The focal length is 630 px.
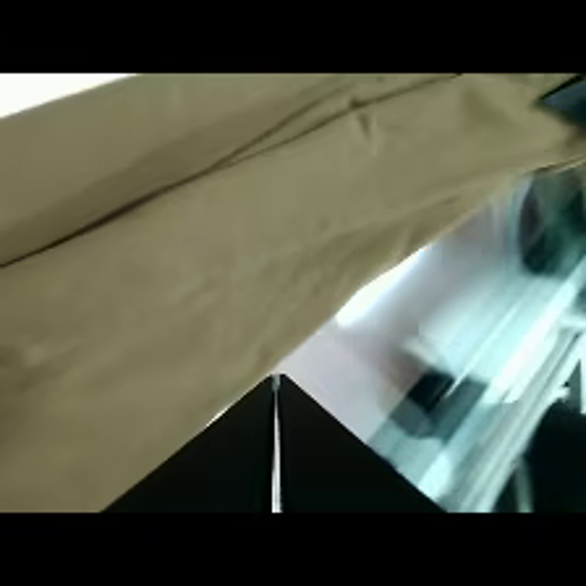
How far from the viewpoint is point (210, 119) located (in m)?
0.295

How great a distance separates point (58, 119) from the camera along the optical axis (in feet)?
0.793

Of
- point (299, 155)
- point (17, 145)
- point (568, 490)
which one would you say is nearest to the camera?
point (17, 145)

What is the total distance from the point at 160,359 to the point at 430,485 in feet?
1.191

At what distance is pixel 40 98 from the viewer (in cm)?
23.5

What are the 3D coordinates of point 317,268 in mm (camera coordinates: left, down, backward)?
(-27, -21, -378)

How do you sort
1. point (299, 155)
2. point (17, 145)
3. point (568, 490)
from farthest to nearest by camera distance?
point (568, 490) → point (299, 155) → point (17, 145)

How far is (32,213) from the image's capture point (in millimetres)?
243

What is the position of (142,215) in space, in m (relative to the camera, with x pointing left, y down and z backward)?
(0.058, -0.039, -0.280)

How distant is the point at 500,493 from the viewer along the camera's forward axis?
70.0 centimetres

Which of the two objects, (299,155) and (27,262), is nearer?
(27,262)

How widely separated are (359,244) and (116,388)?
18.8cm

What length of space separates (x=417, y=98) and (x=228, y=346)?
223mm

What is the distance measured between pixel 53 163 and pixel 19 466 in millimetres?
125

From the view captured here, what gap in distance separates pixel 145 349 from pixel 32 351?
2.18 inches

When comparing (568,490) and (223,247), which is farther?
(568,490)

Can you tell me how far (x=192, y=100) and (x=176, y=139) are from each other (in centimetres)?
2.0

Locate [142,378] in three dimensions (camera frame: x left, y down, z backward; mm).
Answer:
(62, 35, -297)

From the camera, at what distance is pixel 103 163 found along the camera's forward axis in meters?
0.260

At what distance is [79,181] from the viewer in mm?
254

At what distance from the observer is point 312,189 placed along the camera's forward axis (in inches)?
14.11

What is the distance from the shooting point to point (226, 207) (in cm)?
31.4

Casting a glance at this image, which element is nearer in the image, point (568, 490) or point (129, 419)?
point (129, 419)
